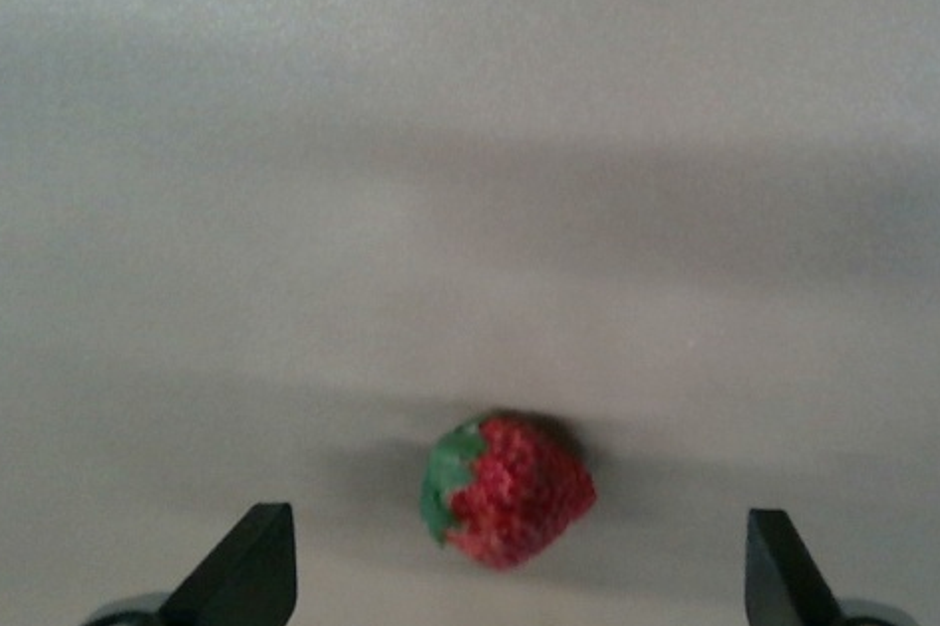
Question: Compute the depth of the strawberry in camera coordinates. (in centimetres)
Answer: 16.2

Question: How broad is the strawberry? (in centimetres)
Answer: 3.3

